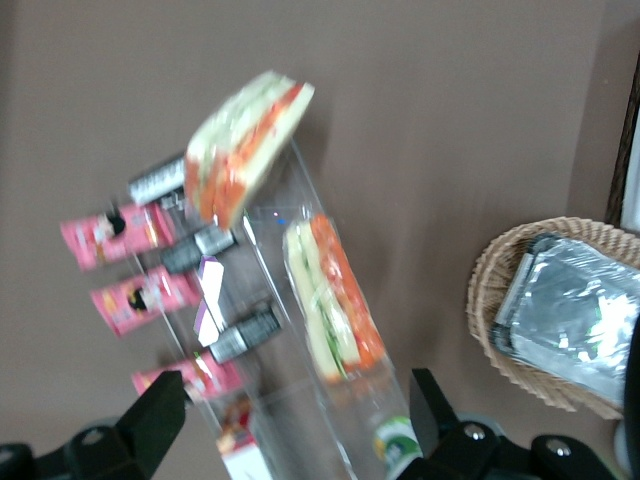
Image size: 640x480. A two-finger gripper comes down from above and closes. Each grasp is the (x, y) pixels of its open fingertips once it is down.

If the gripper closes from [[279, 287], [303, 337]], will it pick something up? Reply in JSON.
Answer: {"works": false, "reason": "slips"}

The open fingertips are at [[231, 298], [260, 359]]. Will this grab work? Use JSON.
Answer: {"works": true}

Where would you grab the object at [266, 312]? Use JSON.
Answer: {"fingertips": [[236, 305], [262, 349]]}

